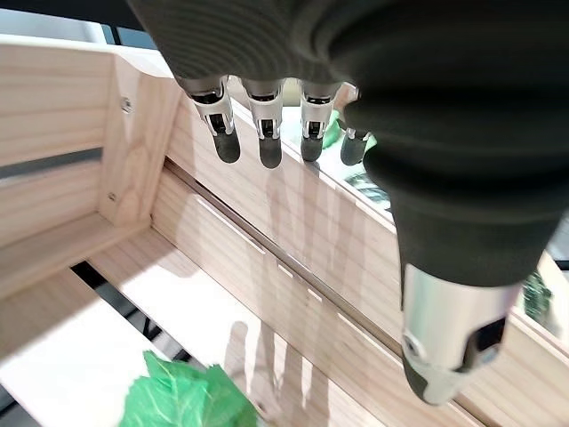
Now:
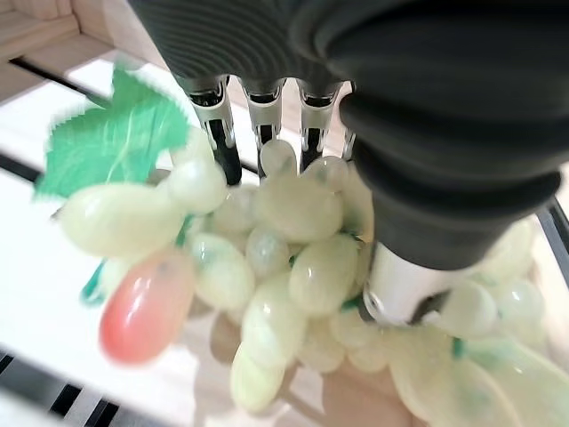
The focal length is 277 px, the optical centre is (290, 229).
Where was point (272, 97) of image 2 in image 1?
on the gripper
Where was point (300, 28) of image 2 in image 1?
on the gripper
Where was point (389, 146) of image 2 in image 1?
on the gripper
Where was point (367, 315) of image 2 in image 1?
on the gripper
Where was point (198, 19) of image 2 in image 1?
on the gripper
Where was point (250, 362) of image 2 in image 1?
out of view
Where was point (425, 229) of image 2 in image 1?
on the gripper
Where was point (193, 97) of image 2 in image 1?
on the gripper
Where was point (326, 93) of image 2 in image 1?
on the gripper
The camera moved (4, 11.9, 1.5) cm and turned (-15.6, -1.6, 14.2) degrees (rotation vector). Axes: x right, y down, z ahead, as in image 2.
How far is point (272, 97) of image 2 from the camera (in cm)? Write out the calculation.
In image 1: it moves with the camera, so can't triangulate
Estimated depth ≈ 12.7 cm
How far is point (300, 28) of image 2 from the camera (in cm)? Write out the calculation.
In image 1: it moves with the camera, so can't triangulate
Estimated depth ≈ 5.1 cm
